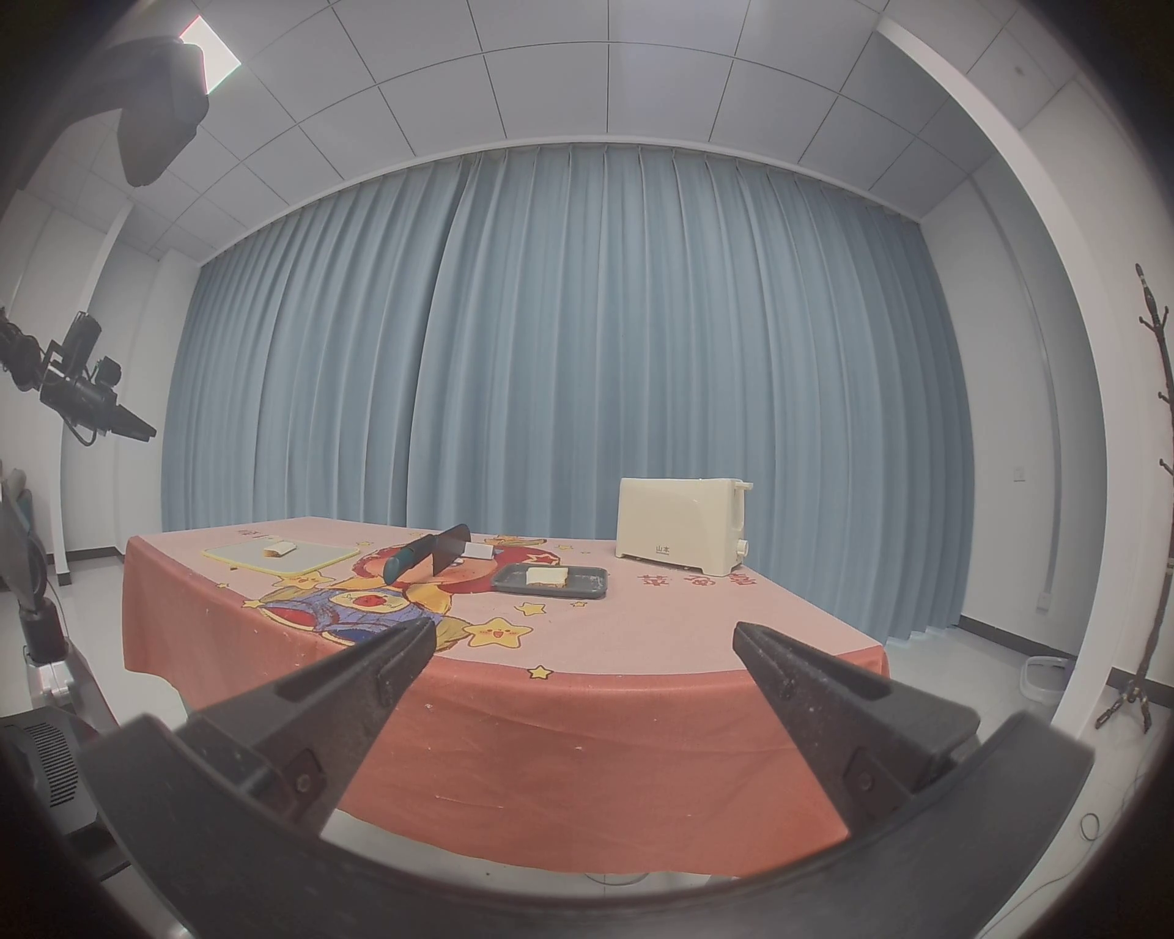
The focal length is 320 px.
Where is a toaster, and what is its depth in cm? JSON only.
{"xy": [691, 523], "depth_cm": 51.5}
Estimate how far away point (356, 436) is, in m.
1.352
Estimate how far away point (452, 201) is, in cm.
136.5
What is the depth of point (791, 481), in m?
1.278
